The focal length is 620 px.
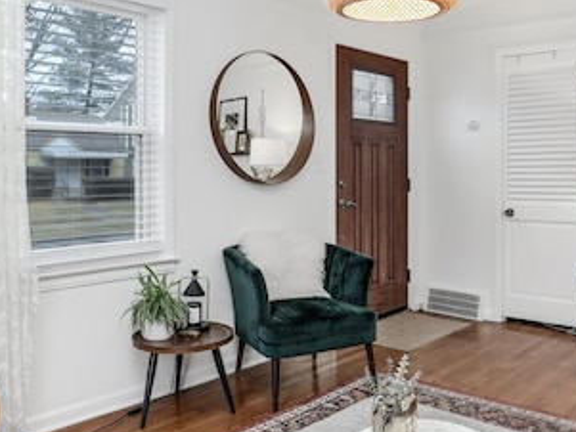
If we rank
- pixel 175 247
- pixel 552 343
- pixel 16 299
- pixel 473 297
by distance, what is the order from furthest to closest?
pixel 473 297
pixel 552 343
pixel 175 247
pixel 16 299

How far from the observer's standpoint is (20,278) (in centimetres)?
292

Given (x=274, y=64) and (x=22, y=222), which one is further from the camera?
(x=274, y=64)

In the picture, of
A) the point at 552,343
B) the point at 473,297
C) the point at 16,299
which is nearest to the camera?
the point at 16,299

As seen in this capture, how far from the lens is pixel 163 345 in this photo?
10.3 feet

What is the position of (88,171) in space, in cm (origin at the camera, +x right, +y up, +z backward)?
(-101, 24, -333)

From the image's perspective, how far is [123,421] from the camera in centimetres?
324

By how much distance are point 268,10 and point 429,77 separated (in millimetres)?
1907

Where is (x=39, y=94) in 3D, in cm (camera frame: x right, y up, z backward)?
(-118, 59, -312)

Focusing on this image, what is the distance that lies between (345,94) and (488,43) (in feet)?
4.46

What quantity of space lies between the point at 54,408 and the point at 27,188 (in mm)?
1051

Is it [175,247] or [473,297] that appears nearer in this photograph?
[175,247]

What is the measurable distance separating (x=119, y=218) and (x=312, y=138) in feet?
4.71

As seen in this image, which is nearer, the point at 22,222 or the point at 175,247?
the point at 22,222

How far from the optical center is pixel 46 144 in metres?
3.16

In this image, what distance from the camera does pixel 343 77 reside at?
4538 mm

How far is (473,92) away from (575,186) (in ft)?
3.75

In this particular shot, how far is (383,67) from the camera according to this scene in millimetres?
4915

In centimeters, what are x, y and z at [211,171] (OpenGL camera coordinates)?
(-44, 27, -371)

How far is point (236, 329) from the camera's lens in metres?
3.73

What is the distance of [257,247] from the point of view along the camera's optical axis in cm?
375

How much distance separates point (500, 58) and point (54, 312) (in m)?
3.71

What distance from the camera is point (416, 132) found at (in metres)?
5.31
